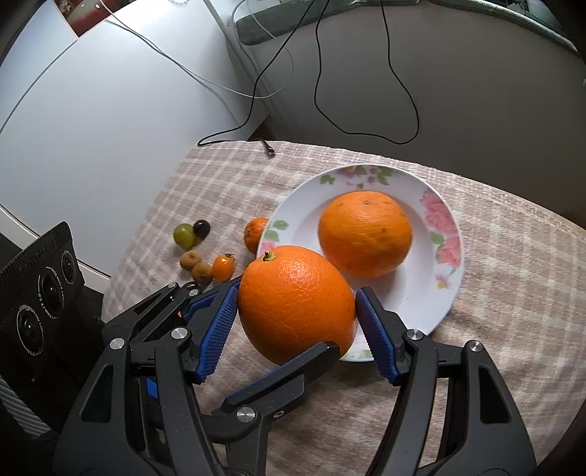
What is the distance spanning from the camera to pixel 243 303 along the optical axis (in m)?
0.106

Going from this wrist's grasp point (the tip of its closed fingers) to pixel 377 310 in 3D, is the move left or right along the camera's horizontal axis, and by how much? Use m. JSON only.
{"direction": "right", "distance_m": 0.036}

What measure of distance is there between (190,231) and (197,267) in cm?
6.4

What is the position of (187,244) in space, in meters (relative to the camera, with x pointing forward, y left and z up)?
(0.286, 0.147, -0.018)

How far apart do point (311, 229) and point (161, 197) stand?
335 mm

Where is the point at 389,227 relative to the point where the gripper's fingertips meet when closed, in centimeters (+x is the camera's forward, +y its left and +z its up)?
(1.3, -6.2, 3.9)

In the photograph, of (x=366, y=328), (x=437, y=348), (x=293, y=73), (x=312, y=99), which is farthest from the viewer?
(x=312, y=99)

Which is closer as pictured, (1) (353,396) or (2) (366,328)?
(2) (366,328)

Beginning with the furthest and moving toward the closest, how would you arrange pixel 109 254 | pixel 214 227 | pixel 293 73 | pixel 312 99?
pixel 312 99 → pixel 293 73 → pixel 109 254 → pixel 214 227

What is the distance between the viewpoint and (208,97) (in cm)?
45.7

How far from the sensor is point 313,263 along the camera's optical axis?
110 millimetres

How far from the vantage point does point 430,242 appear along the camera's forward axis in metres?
0.168

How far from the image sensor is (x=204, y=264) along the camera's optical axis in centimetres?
25.2

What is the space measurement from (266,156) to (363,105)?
0.309m

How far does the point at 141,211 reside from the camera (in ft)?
1.328

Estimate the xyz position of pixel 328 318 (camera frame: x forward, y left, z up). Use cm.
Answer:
(9.8, -1.6, -4.0)

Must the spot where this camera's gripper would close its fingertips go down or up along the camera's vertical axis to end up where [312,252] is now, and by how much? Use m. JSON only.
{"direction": "up", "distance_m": 0.025}

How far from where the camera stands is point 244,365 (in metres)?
0.189

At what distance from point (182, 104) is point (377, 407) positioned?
60.1 cm

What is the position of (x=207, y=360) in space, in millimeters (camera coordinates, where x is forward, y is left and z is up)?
(70, 32, -48)

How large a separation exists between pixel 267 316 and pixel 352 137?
58.8 centimetres

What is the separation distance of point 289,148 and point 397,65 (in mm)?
296

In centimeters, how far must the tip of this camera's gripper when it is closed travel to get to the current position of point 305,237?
9.8

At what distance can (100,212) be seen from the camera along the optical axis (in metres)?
0.322

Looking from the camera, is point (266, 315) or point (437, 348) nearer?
point (437, 348)

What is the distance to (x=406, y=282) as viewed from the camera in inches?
6.65

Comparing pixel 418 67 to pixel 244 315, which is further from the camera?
pixel 418 67
